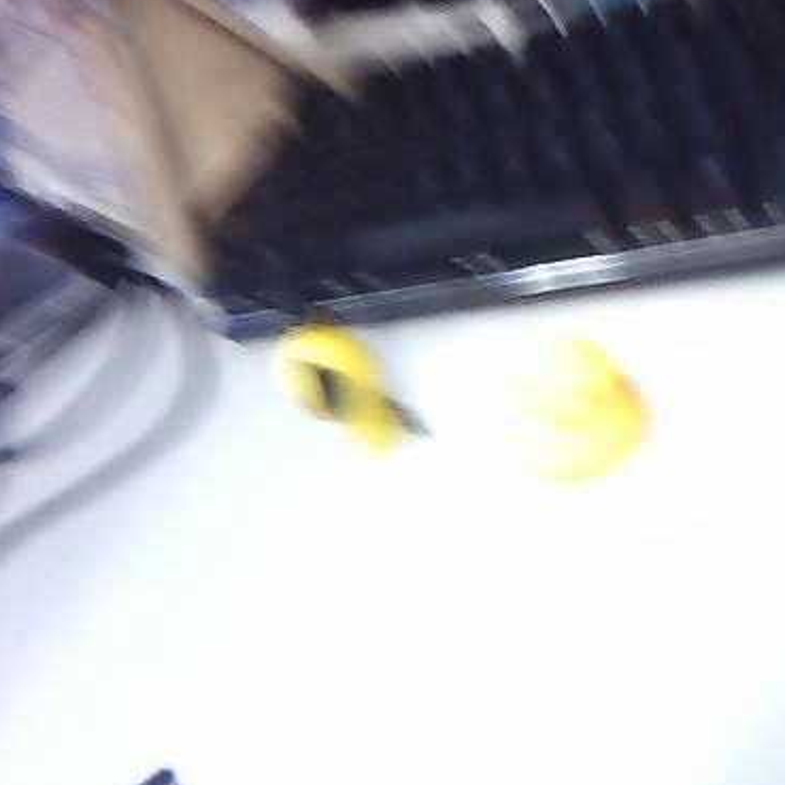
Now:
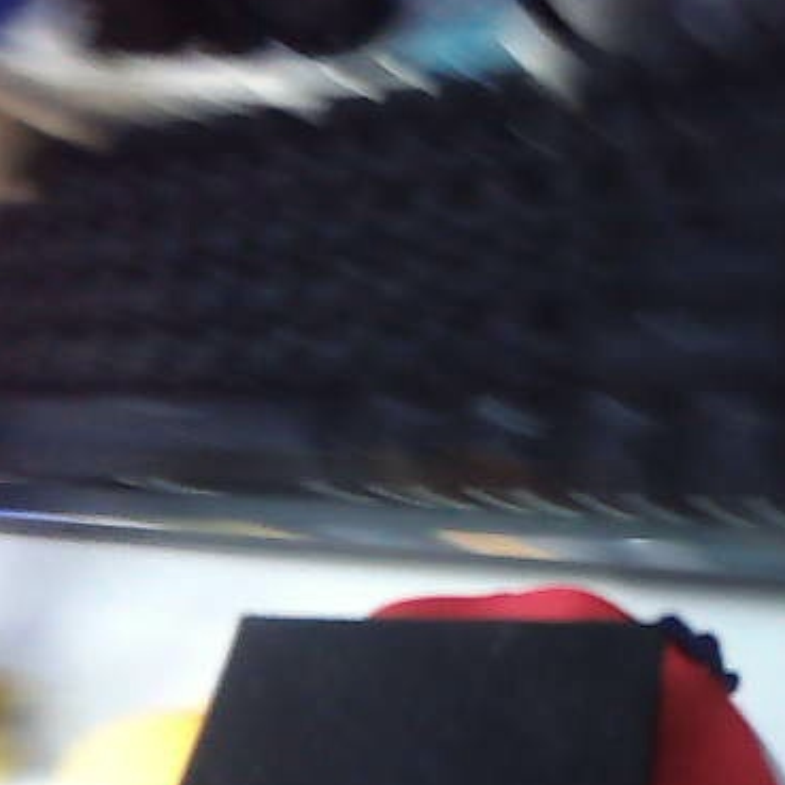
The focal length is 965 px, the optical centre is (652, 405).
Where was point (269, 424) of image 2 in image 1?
[557, 203]
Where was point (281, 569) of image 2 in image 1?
[559, 309]
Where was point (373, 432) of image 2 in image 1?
[630, 193]
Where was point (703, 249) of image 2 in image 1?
out of view
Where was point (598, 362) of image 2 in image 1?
[768, 129]
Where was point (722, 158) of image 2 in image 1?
out of view
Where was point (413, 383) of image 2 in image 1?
[650, 162]
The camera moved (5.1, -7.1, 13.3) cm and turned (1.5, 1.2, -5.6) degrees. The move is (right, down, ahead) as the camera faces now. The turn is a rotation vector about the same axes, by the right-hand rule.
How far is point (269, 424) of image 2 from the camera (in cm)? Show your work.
In image 1: (557, 203)
Lens distortion: small
With the camera's turn undone = (557, 203) rotated by (-1.5, -1.2, 5.6) degrees = (556, 220)
Shift in x = 556 − 269 = 287 px
Pixels from centre = 556 − 652 = -96 px
Depth = (focal length × move right − pixels from centre × move ahead) ÷ shift = (965 × 5.1 − (-96) × 13.3) ÷ 287 = (4921.5 − (-1276.8)) ÷ 287 = 6198.3 ÷ 287 = 21.6 cm
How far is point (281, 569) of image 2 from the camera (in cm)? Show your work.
In image 1: (559, 309)
Lens distortion: small
With the camera's turn undone = (559, 309) rotated by (-1.5, -1.2, 5.6) degrees = (547, 325)
Shift in x = 547 − 281 = 266 px
Pixels from centre = 547 − 652 = -105 px
Depth = (focal length × move right − pixels from centre × move ahead) ÷ shift = (965 × 5.1 − (-105) × 13.3) ÷ 266 = (4921.5 − (-1396.5)) ÷ 266 = 6318 ÷ 266 = 23.8 cm
